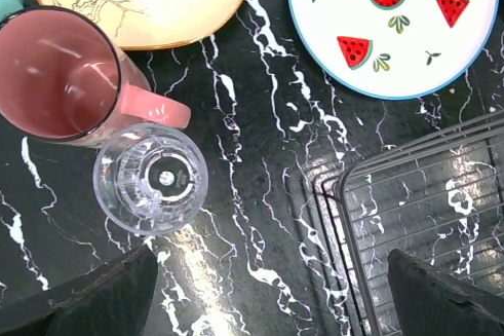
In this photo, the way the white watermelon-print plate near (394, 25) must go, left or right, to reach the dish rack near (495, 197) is right.
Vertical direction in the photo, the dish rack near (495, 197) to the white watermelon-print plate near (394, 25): up.
